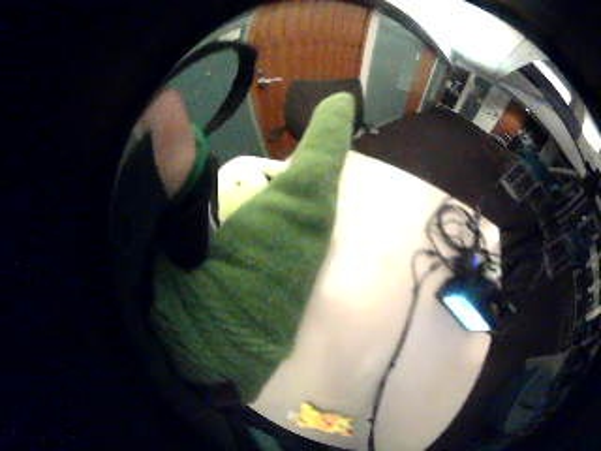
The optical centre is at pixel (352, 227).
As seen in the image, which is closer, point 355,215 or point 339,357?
point 339,357

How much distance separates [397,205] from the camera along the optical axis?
384 millimetres

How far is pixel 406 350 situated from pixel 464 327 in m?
0.150

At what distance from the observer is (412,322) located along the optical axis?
256 mm

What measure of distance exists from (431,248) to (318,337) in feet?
1.020

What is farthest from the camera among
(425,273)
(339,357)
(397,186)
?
(397,186)

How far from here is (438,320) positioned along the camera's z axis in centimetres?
25.5

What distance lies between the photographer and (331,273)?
11.81 inches

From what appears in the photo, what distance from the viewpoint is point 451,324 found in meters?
0.248

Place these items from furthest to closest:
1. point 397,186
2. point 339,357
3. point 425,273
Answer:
point 397,186 → point 425,273 → point 339,357

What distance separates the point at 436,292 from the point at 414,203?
0.231m

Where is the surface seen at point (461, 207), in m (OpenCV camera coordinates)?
(0.315, -0.057, 0.372)

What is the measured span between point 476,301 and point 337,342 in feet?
0.868

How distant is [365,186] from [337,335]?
359mm

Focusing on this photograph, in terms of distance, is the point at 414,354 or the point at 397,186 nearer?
the point at 414,354

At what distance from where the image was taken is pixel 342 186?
404mm

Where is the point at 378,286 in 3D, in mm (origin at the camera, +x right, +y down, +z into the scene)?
(52, 118, 291)

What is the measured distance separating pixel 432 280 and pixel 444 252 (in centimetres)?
8.0

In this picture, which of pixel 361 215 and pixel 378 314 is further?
pixel 361 215

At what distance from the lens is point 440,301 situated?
0.270 metres

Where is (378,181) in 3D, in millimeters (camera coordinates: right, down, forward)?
(74, -131, 422)

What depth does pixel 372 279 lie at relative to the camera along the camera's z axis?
297mm

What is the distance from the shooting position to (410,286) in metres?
0.291
